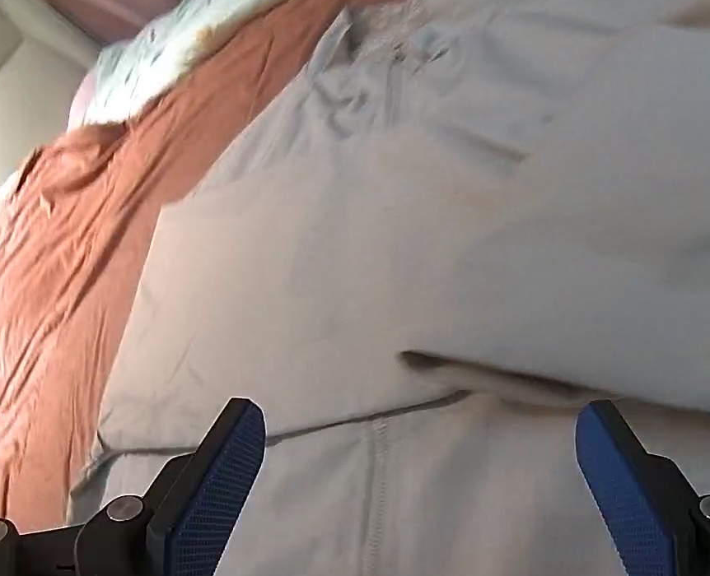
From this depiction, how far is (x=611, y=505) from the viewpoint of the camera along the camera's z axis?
89mm

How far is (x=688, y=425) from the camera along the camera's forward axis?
189 mm

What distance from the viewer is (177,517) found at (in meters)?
0.078

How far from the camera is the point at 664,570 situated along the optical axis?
0.062 metres

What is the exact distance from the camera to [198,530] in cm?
8.2

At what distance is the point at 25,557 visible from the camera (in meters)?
0.070

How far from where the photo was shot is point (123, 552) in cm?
6.9
